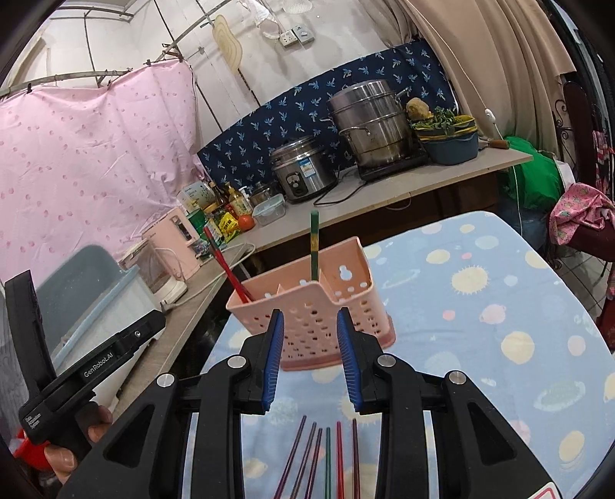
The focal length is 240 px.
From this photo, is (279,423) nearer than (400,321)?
Yes

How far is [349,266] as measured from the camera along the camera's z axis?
30.6 centimetres

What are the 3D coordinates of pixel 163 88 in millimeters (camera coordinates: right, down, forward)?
(-816, -957, 892)

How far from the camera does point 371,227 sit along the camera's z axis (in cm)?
80.8

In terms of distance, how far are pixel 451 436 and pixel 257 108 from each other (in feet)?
4.810

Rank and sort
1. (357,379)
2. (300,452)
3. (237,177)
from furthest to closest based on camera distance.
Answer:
(237,177) → (300,452) → (357,379)

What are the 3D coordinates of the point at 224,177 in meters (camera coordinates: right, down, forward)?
(-0.511, -0.488, 1.316)

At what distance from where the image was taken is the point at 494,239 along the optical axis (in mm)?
344

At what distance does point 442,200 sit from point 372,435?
77.7cm

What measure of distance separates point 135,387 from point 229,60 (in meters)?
1.371

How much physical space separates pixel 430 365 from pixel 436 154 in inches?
28.17

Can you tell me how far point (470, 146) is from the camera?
0.591m

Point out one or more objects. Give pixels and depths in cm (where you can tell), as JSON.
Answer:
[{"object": "pink perforated utensil holder", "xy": [307, 303], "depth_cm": 26.7}, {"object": "red chopstick", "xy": [227, 264]}, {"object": "green chopstick", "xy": [314, 245], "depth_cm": 22.8}]

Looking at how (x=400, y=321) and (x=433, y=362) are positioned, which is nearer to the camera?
(x=433, y=362)

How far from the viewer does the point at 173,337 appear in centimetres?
47.2

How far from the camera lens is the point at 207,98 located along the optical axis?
1.126 metres

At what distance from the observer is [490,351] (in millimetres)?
205

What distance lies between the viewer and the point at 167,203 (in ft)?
3.290
